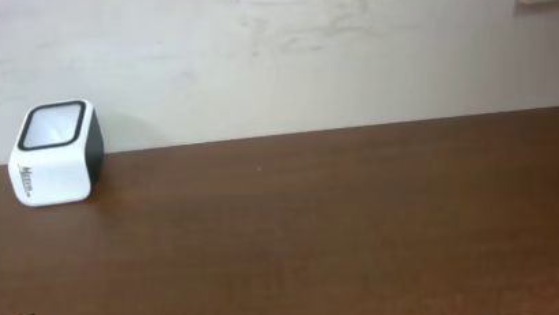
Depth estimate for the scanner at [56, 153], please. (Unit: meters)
0.488 m

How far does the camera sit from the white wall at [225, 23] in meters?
0.565 m

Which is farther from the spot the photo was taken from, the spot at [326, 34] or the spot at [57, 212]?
The spot at [326, 34]

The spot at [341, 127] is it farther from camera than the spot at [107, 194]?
Yes

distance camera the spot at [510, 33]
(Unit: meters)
0.596 m

